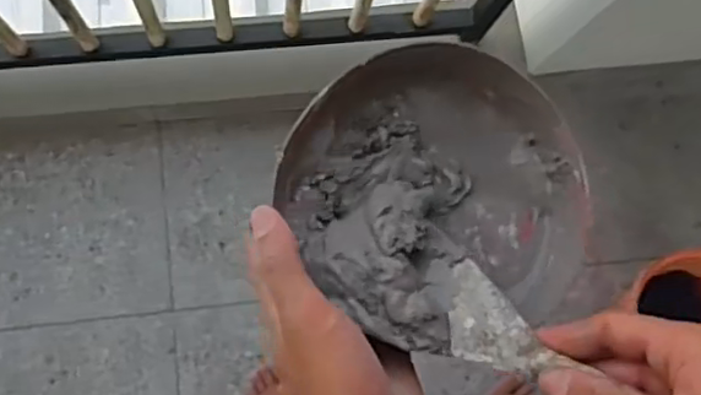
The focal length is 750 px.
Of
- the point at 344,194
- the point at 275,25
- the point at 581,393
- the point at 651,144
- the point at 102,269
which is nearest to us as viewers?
the point at 581,393

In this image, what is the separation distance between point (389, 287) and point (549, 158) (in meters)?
0.135

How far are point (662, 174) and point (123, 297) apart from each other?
107.4cm

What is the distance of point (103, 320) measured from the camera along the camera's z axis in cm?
133.6

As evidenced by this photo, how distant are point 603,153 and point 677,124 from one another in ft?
0.588

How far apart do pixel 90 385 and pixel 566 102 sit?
3.243 ft

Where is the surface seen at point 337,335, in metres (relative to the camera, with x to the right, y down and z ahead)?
(-0.006, 0.063, 0.344)

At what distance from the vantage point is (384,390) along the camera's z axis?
13.86 inches

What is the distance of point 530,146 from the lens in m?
0.451

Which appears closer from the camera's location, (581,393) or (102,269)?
(581,393)

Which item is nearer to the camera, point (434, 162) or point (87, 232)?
point (434, 162)

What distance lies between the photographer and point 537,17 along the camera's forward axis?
4.350 ft

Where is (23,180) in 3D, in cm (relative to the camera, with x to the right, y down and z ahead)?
(-59.7, -3.0, 136.1)

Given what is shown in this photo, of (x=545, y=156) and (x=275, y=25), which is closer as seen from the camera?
(x=545, y=156)

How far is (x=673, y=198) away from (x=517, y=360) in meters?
1.286

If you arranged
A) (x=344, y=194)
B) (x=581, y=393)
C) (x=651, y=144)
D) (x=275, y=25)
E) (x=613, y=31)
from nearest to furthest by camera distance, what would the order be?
(x=581, y=393)
(x=344, y=194)
(x=275, y=25)
(x=651, y=144)
(x=613, y=31)

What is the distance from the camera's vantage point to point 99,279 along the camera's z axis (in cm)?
135.5

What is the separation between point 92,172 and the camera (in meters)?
1.371

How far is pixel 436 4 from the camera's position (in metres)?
1.198

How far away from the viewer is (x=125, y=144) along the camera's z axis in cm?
138.2

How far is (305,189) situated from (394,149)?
0.057 metres

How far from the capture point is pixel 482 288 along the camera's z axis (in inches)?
15.38

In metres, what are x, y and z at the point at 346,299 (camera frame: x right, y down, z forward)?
(-0.002, 0.051, 0.375)
